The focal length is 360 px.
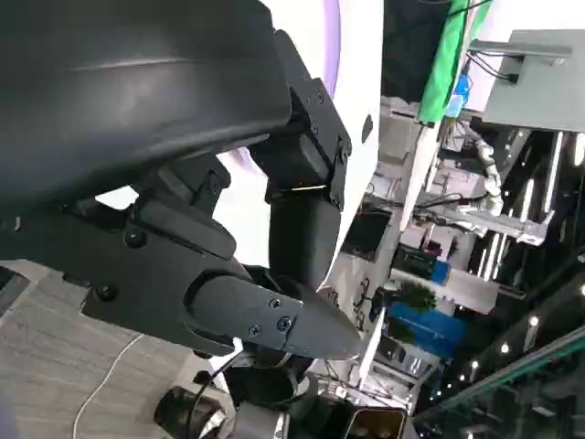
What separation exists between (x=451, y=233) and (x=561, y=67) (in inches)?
176.90

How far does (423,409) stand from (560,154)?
3976 millimetres

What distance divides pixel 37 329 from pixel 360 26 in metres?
1.153

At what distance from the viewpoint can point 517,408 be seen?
390.5cm

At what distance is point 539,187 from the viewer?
4970 mm

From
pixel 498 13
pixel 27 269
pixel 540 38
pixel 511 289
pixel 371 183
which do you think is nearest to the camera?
pixel 27 269

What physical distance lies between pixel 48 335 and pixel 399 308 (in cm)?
509.8

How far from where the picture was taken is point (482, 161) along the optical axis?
216.3 centimetres

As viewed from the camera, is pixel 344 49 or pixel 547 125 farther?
pixel 547 125

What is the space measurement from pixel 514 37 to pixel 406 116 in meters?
0.793

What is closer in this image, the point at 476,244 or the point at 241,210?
the point at 241,210

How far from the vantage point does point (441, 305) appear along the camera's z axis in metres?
5.311

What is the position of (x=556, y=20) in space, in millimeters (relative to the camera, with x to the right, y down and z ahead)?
(1315, -1022, 1810)

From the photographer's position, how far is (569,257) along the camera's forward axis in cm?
394.3

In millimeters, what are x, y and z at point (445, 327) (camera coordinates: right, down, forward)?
(2149, 1561, 5200)

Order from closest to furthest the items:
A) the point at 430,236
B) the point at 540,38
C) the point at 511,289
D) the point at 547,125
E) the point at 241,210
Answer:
1. the point at 241,210
2. the point at 547,125
3. the point at 540,38
4. the point at 511,289
5. the point at 430,236

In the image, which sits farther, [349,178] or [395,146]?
[395,146]

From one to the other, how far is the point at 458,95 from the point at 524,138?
4.811 metres

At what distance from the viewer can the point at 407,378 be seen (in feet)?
16.917

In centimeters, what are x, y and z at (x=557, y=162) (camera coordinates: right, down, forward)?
(345.9, -78.2, 474.2)

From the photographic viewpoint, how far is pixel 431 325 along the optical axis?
5273mm

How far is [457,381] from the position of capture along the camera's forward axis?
16.182 feet

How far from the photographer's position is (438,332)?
521.0 centimetres
